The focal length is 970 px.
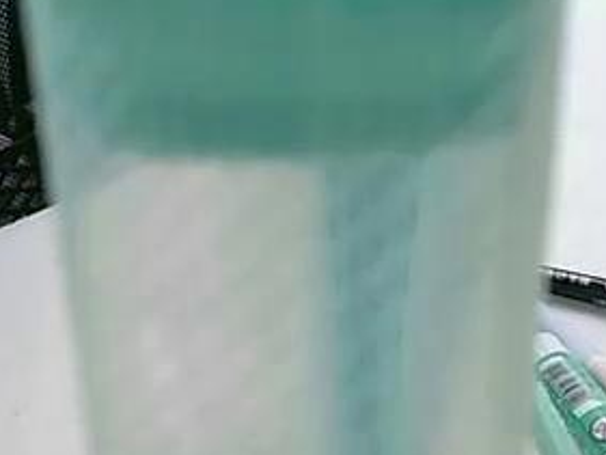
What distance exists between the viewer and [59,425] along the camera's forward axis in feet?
1.047

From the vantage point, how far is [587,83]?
54.9 cm

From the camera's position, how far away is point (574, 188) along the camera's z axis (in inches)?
17.87

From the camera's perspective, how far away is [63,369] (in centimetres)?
34.3

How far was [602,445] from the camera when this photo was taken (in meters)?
0.285

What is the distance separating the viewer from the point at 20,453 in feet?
1.021
